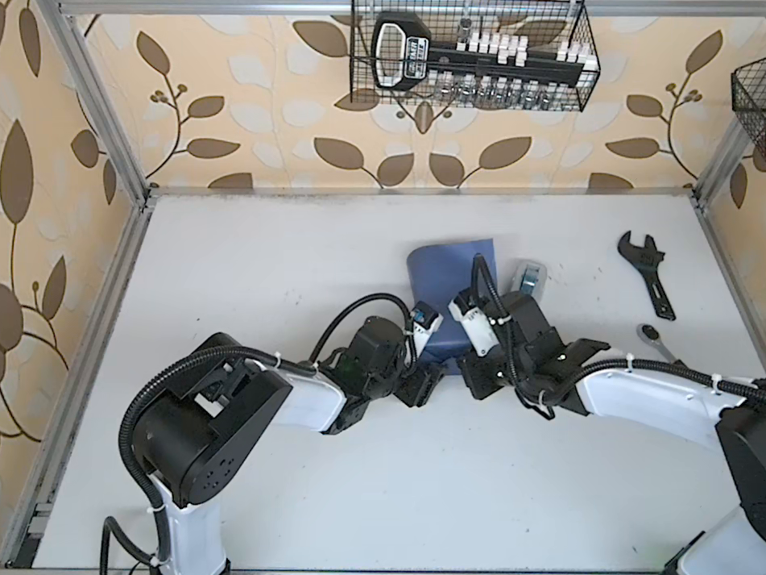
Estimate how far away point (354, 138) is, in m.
1.164
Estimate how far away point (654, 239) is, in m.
1.135
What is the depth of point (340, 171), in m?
1.229
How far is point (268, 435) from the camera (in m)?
0.540
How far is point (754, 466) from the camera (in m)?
0.460
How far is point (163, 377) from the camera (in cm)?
47.8
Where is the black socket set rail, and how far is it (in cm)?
(405, 53), 85.1 cm
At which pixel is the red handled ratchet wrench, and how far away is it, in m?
(645, 331), 1.004 m
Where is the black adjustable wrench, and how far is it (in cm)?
(647, 257), 110.7 cm
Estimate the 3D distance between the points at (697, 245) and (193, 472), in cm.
102.5
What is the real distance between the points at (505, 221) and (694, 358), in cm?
43.5
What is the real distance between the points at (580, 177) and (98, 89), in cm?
94.3
